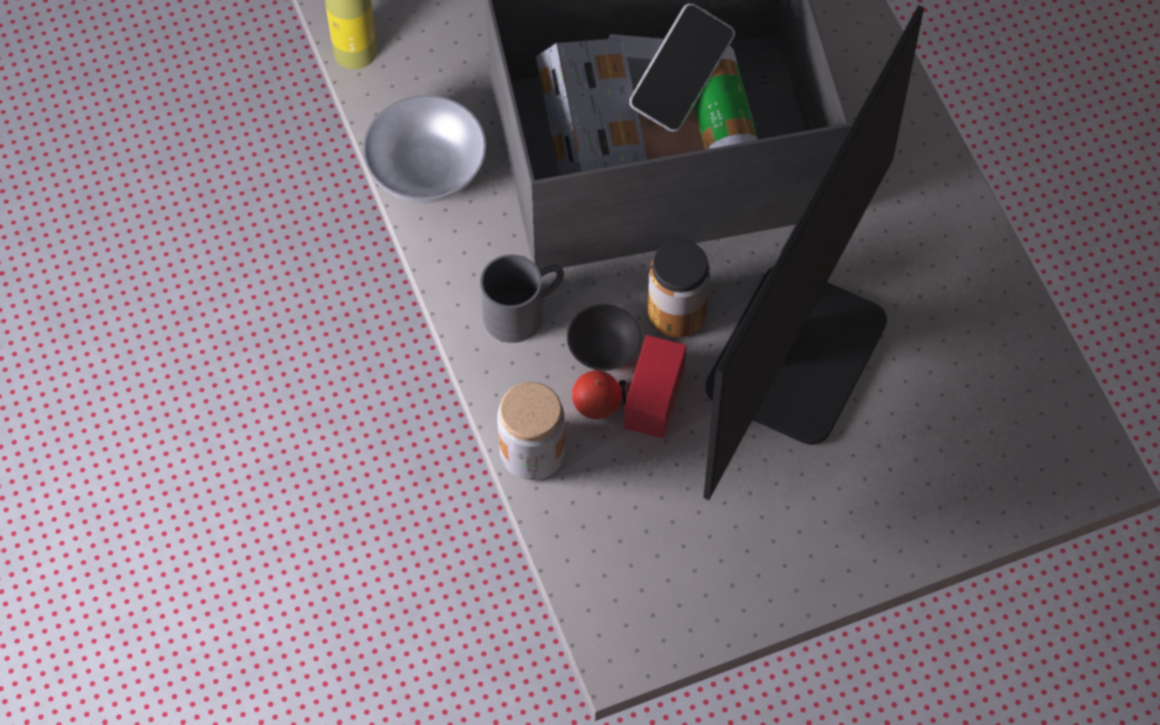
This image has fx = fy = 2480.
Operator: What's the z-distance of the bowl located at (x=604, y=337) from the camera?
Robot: approximately 10.4 feet
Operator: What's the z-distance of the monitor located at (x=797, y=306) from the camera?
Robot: approximately 9.7 feet
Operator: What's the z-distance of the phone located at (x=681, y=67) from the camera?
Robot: approximately 10.2 feet
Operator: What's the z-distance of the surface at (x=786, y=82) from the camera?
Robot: approximately 11.0 feet
